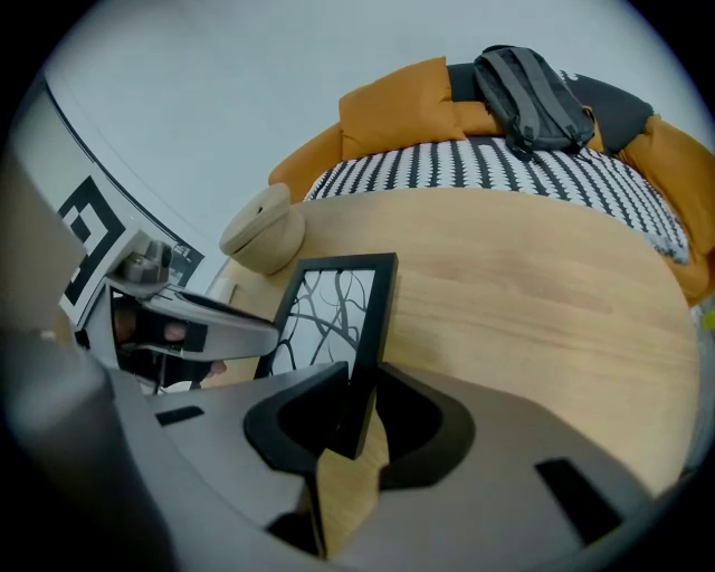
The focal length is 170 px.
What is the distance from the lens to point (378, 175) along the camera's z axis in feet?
1.57

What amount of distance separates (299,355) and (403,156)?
0.63 m

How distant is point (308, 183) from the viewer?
59.0 centimetres

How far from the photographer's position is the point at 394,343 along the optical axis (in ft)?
0.49

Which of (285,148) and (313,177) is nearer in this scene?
(313,177)

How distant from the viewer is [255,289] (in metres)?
0.29

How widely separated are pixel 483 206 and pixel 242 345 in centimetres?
29.5

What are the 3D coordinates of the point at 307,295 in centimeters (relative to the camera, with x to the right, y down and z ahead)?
(-5.0, 1.1, 15.3)

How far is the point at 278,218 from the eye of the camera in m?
0.24

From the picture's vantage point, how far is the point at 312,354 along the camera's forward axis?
130mm

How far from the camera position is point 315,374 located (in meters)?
0.08

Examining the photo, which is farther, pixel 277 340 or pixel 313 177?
pixel 313 177

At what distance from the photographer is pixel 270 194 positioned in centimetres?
29.7

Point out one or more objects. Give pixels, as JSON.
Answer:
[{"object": "black-and-white striped cover", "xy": [503, 169]}]

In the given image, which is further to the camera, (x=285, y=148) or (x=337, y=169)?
(x=285, y=148)

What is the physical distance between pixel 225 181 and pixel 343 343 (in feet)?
4.27

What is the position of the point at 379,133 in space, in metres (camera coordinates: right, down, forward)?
(0.070, -0.578, 0.521)

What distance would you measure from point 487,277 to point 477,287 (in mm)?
15
